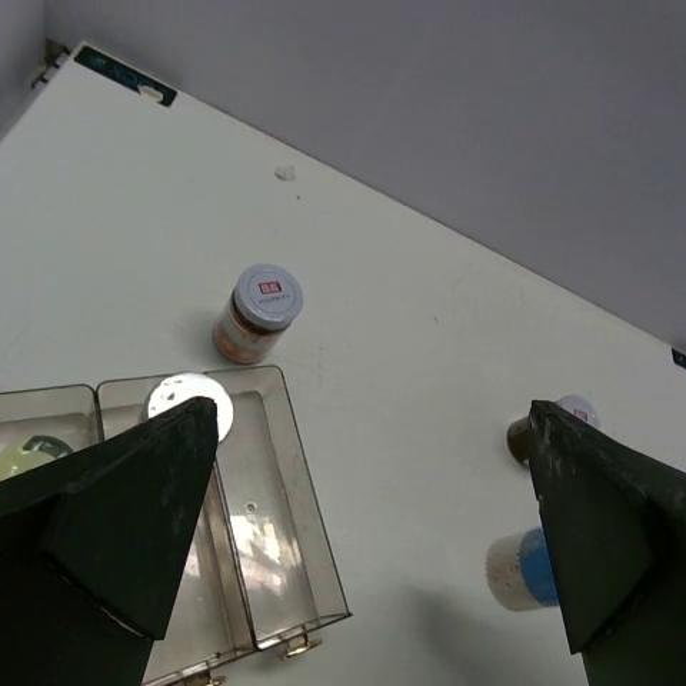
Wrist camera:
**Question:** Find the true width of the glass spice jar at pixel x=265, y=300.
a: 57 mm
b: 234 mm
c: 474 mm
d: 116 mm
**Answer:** a

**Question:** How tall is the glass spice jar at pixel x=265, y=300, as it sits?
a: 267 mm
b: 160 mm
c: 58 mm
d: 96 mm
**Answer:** d

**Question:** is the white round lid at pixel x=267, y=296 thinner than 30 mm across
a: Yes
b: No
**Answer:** b

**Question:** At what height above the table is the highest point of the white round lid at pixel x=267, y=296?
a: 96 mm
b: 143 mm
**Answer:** a

